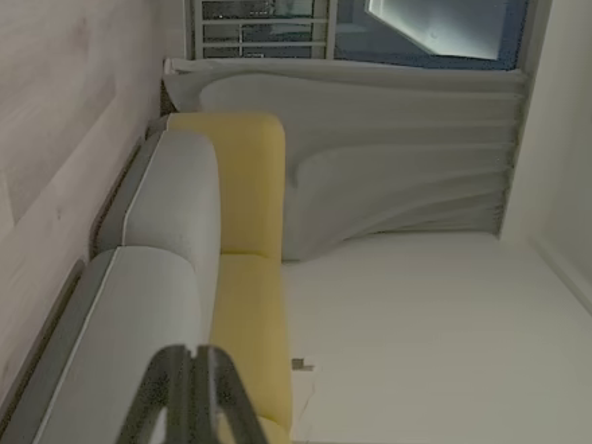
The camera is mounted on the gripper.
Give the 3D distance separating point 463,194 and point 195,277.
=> Approx. 2.56 metres
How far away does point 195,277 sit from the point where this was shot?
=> Approx. 1.88 metres
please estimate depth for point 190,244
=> Approx. 1.97 metres
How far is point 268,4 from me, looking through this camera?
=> Approx. 3.79 metres
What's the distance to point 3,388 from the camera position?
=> Approx. 1.25 metres
